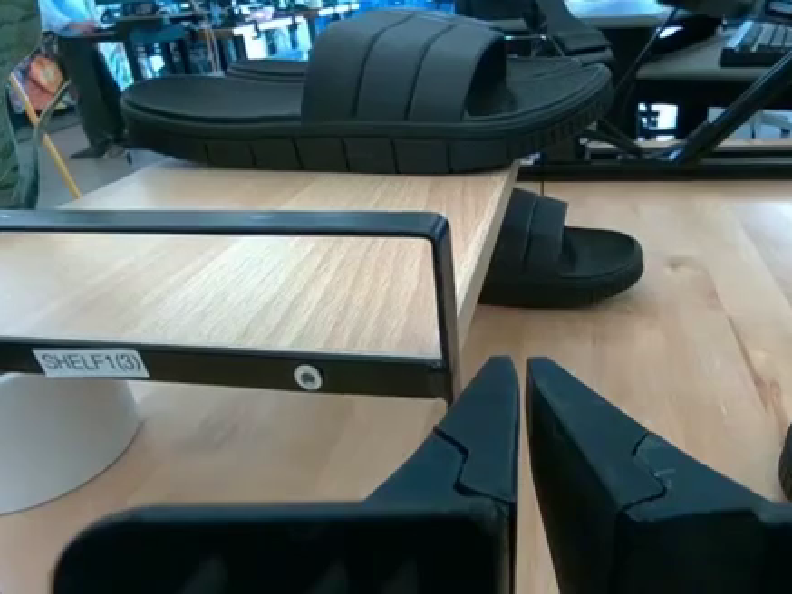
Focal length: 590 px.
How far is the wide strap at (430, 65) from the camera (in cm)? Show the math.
Actual span ≈ 8.9 cm
Edge pixels: (309, 65), (504, 65)
Apparent span = 504 − 309 = 195 px
Distance = focal length × actual span ÷ apparent span = 590 × 8.9 ÷ 195 = 26.9 cm
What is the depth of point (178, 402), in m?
0.37
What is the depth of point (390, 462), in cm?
31.0
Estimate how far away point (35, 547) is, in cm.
27.6
